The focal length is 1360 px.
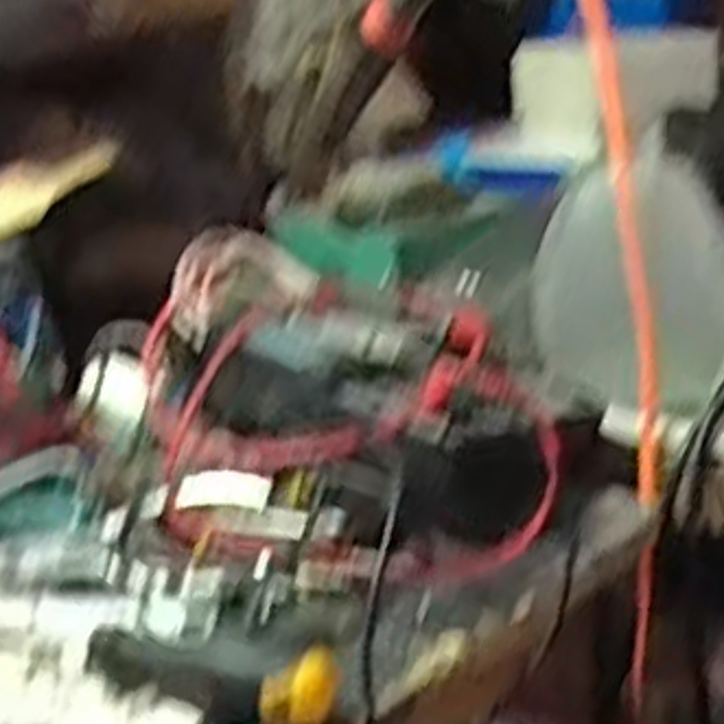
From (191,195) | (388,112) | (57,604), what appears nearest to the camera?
(57,604)

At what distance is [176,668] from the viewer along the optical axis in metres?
0.480

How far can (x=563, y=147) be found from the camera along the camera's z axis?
0.860m

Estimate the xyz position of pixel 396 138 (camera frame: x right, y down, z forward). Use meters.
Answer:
(0.025, -0.158, 0.988)

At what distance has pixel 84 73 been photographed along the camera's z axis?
0.795 meters

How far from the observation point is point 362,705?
0.462m

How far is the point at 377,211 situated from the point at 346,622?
0.929 feet

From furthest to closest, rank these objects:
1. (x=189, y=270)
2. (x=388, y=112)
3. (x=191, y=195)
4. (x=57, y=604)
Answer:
(x=388, y=112) > (x=191, y=195) > (x=189, y=270) > (x=57, y=604)

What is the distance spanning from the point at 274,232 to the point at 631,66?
0.812 ft

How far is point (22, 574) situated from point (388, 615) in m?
0.153

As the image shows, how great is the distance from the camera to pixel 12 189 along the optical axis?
0.747 meters

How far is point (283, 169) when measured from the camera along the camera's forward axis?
2.846 ft

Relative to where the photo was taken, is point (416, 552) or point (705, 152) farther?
point (705, 152)

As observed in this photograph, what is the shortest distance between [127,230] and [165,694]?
412 millimetres

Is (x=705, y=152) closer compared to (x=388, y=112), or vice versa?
(x=705, y=152)

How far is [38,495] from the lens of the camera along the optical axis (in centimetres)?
58.8

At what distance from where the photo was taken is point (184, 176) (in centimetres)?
84.3

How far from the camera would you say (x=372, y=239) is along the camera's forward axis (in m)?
0.747

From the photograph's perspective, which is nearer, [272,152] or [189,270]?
[189,270]

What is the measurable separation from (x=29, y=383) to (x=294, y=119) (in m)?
0.287

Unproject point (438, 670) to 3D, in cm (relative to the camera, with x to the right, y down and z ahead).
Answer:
(2.8, 11.4, 49.6)

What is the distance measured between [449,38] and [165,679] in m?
0.702

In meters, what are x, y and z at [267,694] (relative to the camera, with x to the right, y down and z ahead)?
(-0.032, 0.113, 0.454)
